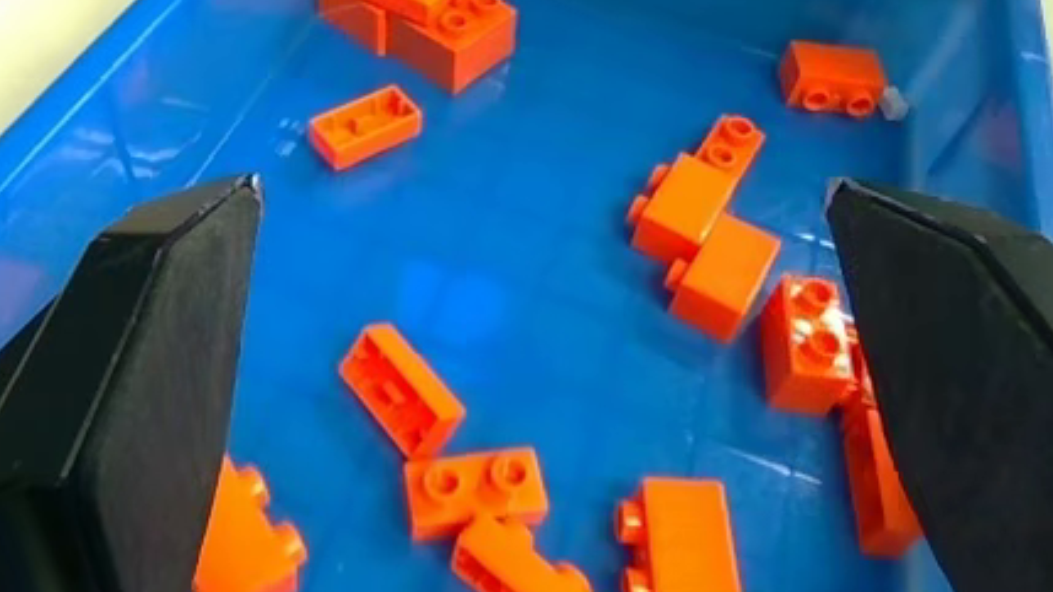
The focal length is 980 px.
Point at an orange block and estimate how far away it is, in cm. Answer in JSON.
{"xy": [681, 585], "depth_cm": 20.1}
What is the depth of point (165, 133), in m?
0.257
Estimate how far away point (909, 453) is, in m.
0.086
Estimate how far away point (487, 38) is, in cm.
31.3
